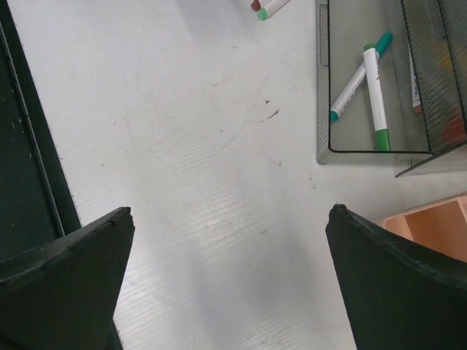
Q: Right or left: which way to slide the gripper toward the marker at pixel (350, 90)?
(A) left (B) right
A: B
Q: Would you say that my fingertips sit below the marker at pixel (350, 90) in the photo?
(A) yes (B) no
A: A
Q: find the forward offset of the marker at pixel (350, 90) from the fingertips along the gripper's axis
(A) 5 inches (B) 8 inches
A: B
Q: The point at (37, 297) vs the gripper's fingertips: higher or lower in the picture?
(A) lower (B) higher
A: A
